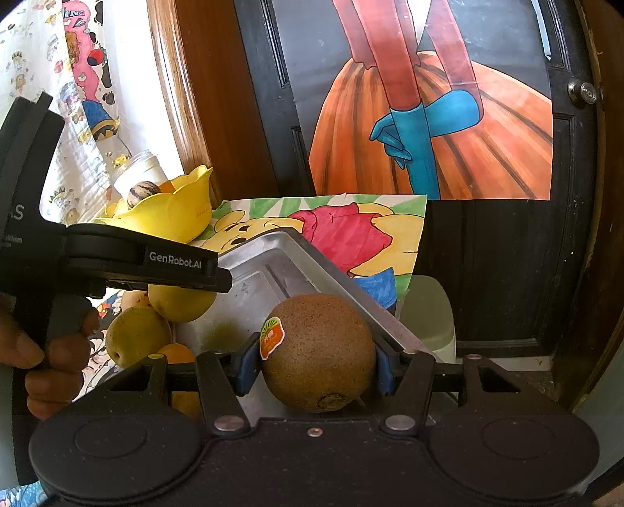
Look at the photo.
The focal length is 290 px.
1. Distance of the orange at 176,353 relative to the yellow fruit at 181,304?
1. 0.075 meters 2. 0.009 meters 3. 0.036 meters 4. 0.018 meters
3. 0.036 meters
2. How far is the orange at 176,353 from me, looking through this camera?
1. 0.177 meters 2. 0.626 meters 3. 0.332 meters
1. 0.177 meters
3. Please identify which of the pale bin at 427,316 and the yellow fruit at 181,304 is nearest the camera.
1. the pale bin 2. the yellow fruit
2. the yellow fruit
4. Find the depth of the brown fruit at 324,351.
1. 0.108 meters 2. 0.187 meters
1. 0.108 meters
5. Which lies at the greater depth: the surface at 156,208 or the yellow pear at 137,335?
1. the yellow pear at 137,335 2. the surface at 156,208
2. the surface at 156,208
